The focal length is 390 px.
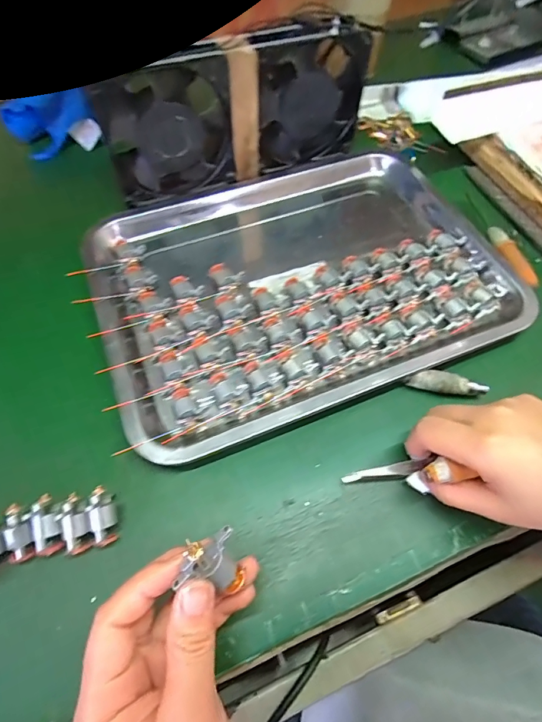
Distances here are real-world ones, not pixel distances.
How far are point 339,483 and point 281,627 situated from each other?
9.4cm

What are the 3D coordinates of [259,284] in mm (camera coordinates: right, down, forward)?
(-11, -72, 370)

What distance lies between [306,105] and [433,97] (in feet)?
0.706

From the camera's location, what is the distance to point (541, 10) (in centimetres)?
61.8

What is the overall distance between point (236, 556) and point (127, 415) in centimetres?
12.2

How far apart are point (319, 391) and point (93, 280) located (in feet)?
0.727

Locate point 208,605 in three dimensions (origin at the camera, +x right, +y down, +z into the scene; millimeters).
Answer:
(-28, 109, 176)

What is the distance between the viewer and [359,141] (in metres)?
0.458

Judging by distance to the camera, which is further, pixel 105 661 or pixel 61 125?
pixel 61 125

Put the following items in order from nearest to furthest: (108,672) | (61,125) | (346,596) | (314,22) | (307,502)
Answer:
(108,672) → (346,596) → (307,502) → (314,22) → (61,125)

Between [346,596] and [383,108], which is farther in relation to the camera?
[383,108]

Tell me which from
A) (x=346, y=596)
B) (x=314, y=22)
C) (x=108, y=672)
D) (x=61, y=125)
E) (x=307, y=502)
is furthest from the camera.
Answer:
(x=61, y=125)

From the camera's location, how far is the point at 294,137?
0.425 meters

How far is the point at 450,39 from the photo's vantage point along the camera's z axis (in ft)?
1.841

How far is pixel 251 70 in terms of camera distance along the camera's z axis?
0.345m

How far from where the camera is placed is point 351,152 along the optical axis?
18.17 inches

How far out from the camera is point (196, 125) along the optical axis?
1.211 feet

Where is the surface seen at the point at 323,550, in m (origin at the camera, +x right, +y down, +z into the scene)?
(0.034, 0.123, 0.257)

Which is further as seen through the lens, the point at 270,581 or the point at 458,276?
the point at 458,276

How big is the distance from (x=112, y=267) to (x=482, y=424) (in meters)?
0.324

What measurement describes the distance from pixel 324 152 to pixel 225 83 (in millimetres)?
144

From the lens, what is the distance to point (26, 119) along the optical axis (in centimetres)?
44.3

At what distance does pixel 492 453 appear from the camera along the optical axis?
21.7 cm
